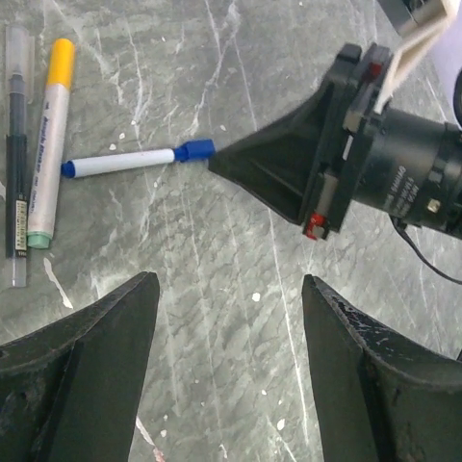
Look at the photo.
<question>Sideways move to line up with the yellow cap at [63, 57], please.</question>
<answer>Maybe 10.2 cm to the left.</answer>
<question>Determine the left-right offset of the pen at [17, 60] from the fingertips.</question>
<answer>12.0 cm to the left, roughly.</answer>
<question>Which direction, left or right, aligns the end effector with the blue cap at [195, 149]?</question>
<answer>Hmm, left.</answer>
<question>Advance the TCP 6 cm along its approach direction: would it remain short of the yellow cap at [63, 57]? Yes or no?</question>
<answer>Yes</answer>
